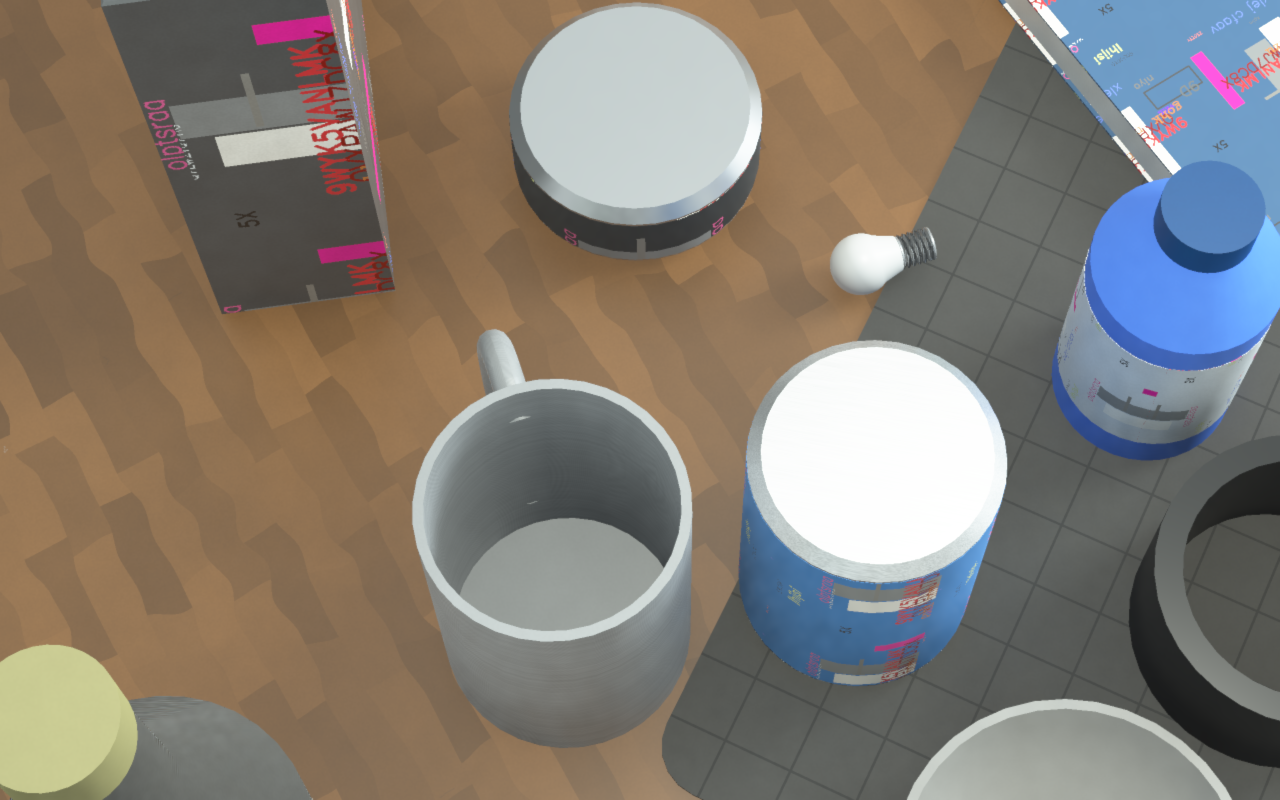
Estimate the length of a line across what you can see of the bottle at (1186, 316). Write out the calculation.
True span ~ 5.8 cm
Opposite edges: (1083, 265), (1256, 352)
Span in the image = sqrt((1256 - 1083)**2 + (352 - 265)**2) = 194 px
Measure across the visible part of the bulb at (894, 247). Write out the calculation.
True span ~ 3.7 cm
Opposite edges: (833, 278), (929, 230)
Span in the image = sqrt((929 - 833)**2 + (278 - 230)**2) = 107 px
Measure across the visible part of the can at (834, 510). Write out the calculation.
True span ~ 7.1 cm
Opposite edges: (743, 502), (993, 525)
Span in the image = sqrt((993 - 743)**2 + (525 - 502)**2) = 251 px
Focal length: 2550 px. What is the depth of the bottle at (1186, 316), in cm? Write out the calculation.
Depth = focal length * true span / span in the image = 2550 * 5.8 / 194 = 76.2 cm
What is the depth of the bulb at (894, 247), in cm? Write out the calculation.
Depth = focal length * true span / span in the image = 2550 * 3.7 / 107 = 88.2 cm
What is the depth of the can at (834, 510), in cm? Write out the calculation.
Depth = focal length * true span / span in the image = 2550 * 7.1 / 251 = 72.1 cm
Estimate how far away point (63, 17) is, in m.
0.911
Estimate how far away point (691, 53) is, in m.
0.861
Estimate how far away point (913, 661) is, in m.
0.794
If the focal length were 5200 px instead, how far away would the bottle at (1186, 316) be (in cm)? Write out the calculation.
Depth = focal length * true span / span in the image = 5200 * 5.8 / 194 = 155.5 cm
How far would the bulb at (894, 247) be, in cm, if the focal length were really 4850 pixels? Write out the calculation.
Depth = focal length * true span / span in the image = 4850 * 3.7 / 107 = 167.7 cm
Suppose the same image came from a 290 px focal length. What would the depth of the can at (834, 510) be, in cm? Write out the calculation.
Depth = focal length * true span / span in the image = 290 * 7.1 / 251 = 8.2 cm
